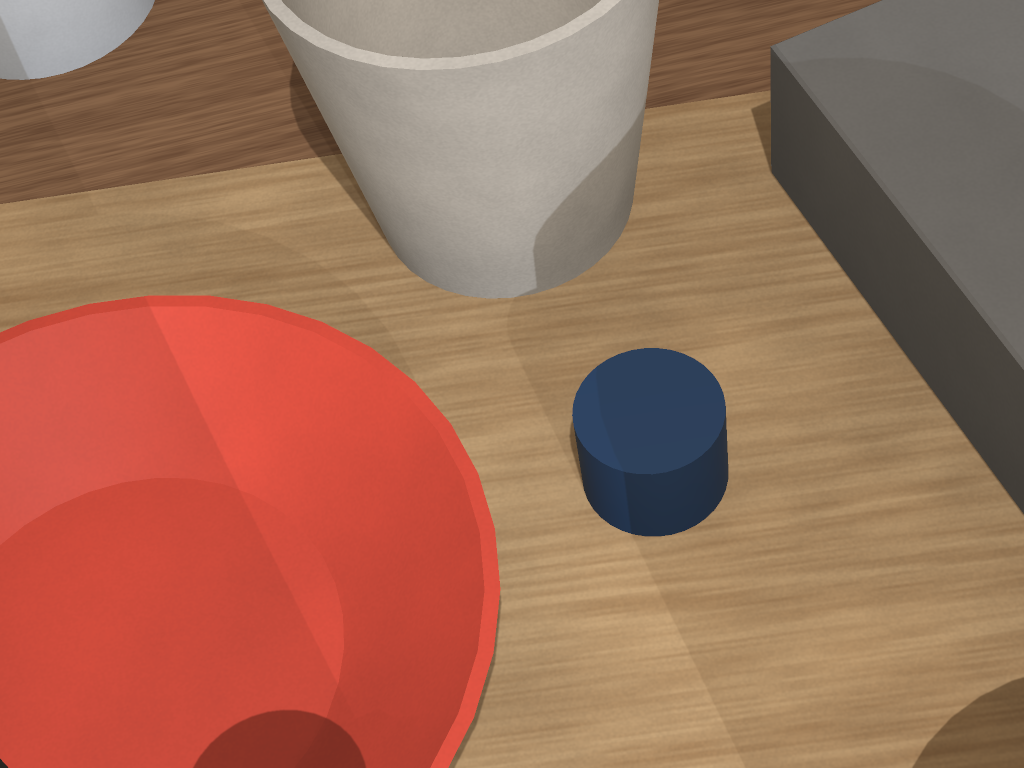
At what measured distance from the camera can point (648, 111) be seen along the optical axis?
0.46 m

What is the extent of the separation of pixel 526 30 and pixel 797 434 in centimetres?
11.6

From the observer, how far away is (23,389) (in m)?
0.41

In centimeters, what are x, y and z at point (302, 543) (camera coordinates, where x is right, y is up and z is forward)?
(-4.3, -3.3, 39.5)

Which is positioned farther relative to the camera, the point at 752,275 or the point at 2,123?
the point at 2,123

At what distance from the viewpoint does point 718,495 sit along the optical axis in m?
0.39

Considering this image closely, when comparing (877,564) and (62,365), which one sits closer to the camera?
(877,564)

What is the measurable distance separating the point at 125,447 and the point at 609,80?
0.425ft

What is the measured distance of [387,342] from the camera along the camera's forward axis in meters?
0.43

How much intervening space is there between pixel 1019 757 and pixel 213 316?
0.610ft

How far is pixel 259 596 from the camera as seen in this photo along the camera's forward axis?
1.275 feet

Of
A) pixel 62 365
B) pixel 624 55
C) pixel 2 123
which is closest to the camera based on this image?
pixel 624 55

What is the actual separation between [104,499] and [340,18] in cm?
11.6

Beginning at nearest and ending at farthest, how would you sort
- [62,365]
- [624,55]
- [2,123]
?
1. [624,55]
2. [62,365]
3. [2,123]

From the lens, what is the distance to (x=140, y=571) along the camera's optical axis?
0.40 metres

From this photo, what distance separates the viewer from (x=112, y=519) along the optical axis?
40.4cm

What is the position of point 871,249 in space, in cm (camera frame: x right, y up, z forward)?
(7.5, 2.8, 40.3)

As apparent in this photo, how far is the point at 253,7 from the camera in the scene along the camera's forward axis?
497 millimetres

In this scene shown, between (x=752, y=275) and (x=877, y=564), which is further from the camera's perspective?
(x=752, y=275)

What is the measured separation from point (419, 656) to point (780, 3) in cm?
20.2

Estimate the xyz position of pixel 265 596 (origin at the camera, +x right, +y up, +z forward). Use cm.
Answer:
(-5.0, -4.3, 38.8)

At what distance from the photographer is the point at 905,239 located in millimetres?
383
